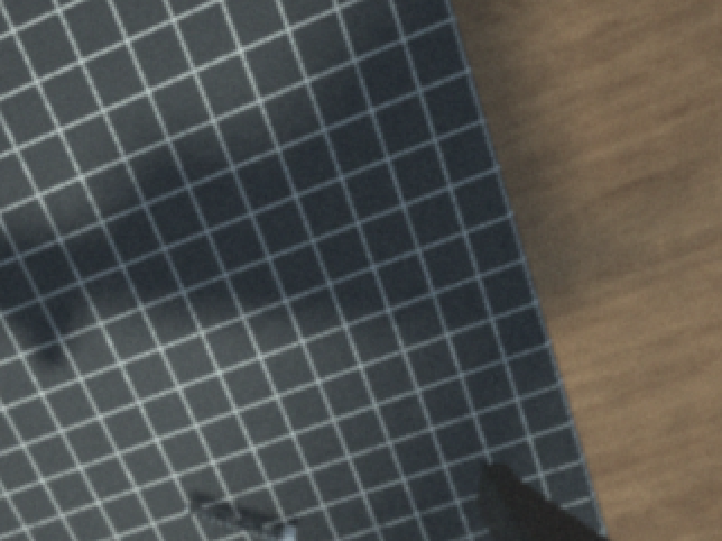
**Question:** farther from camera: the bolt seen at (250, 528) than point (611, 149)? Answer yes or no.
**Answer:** no

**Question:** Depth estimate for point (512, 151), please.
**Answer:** 95.7 centimeters

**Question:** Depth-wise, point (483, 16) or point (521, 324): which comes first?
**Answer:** point (521, 324)

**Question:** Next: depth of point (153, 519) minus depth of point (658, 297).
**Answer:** -85.3 centimeters

